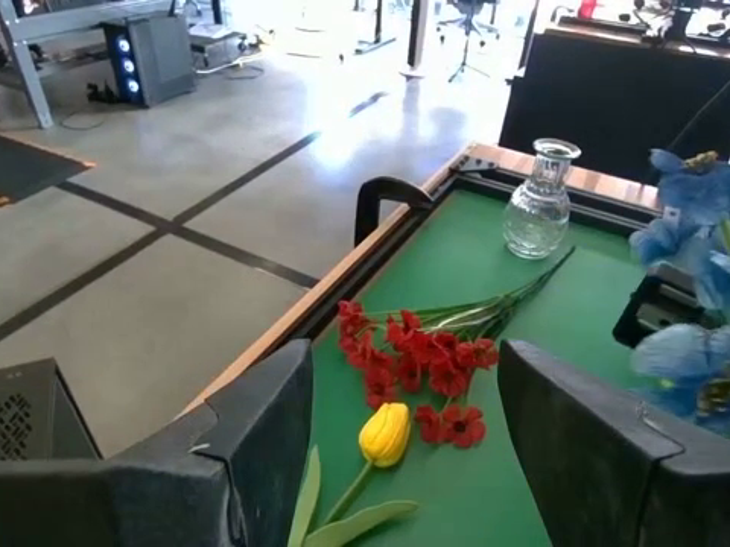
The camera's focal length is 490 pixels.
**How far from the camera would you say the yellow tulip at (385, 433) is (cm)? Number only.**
37.0

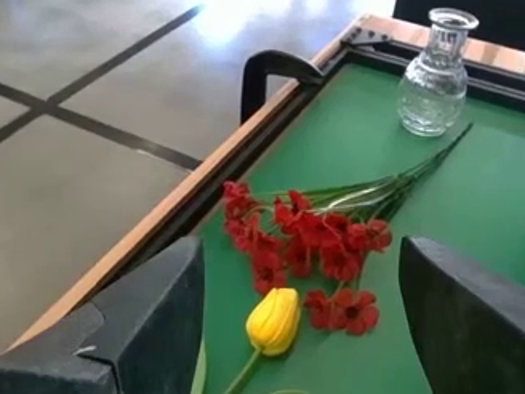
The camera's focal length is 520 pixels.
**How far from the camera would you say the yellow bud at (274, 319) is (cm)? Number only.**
37.2

